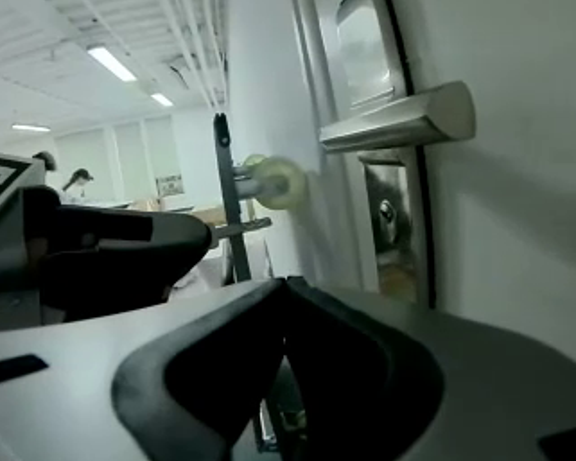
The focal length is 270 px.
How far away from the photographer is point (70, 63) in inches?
88.88

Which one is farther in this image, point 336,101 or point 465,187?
point 336,101

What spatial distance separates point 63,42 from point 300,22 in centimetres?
309.7

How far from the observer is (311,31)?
29.6cm

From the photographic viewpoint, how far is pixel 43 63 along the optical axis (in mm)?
2034

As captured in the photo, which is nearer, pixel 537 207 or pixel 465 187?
pixel 537 207

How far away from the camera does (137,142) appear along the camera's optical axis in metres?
5.14

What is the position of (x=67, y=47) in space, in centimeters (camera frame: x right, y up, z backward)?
(-236.9, 172.5, -191.3)

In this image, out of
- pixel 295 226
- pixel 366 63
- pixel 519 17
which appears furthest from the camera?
pixel 295 226

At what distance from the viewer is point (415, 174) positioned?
180 mm

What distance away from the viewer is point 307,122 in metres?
0.49

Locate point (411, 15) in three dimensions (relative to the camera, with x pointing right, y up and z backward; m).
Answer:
(0.084, 0.135, -0.130)

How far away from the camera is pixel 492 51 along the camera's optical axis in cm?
9.4

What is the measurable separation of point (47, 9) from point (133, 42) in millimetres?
1101

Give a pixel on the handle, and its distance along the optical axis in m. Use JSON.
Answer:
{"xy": [397, 115], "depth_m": 0.093}

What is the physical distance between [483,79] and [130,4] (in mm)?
2813

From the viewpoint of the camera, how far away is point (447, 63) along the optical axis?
0.406 ft

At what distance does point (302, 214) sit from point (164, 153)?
18.487 feet
